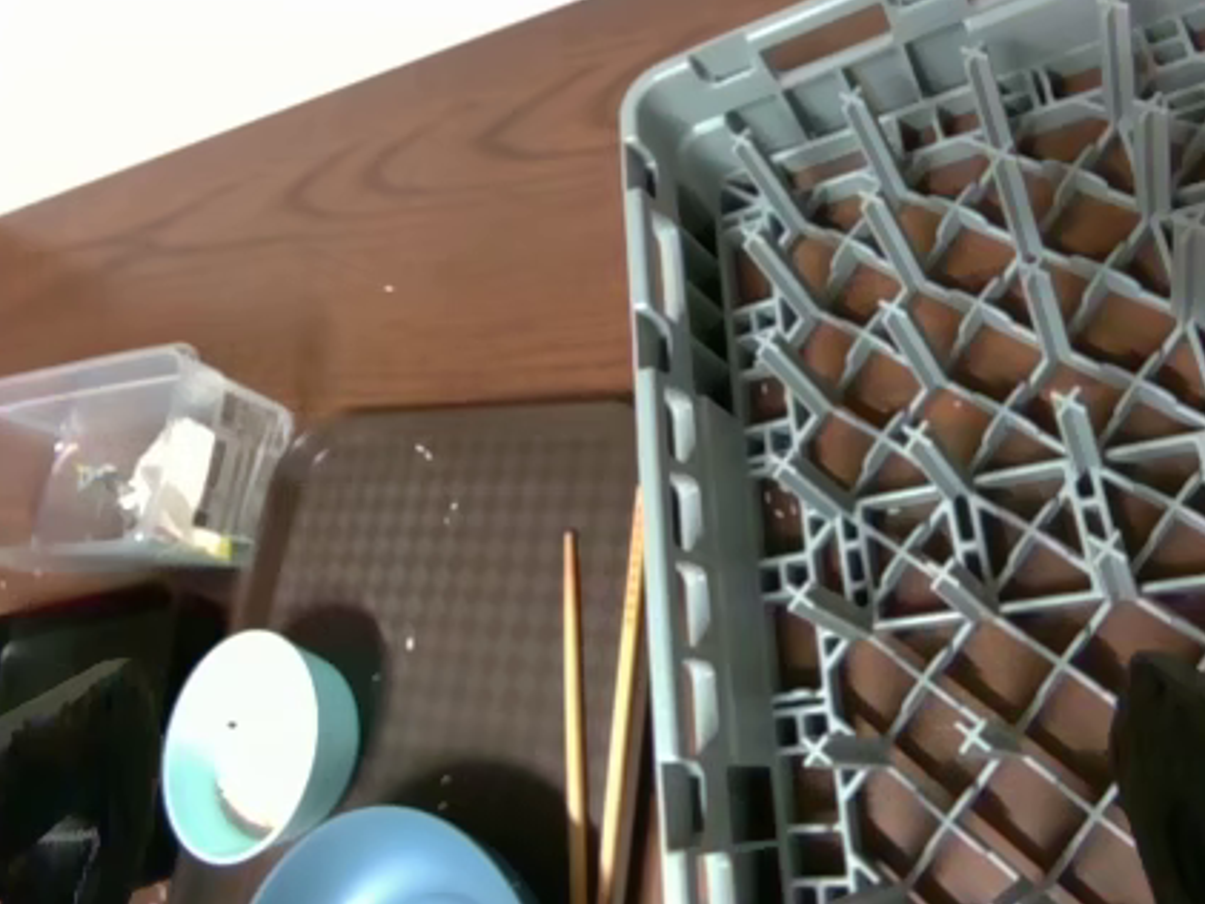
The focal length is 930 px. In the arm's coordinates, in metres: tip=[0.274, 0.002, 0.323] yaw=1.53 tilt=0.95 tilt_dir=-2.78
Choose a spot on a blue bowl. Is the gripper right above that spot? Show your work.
Blue bowl: at (393, 862)
Spot straight below the gripper: (1045, 787)
Offset right in the picture ~ -0.315 m
Offset up in the picture ~ -0.037 m
Picture right, in the arm's axes = (cos(yaw), sin(yaw)) = (cos(1.53), sin(1.53)) = (0.041, 0.999)
Picture up, in the arm's axes = (-sin(yaw), cos(yaw)) = (-0.999, 0.041)
Move = offset right * picture right + offset up * picture up = -0.315 * (0.041, 0.999) + (-0.037) * (-0.999, 0.041) = (0.024, -0.316) m
Goal = tip + move = (0.274, 0.002) + (0.024, -0.316) = (0.298, -0.314) m
Distance to move = sqrt(0.024**2 + (-0.316)**2) = 0.317 m
Lined up (within 0.02 m)? 0.317 >= 0.02, so no
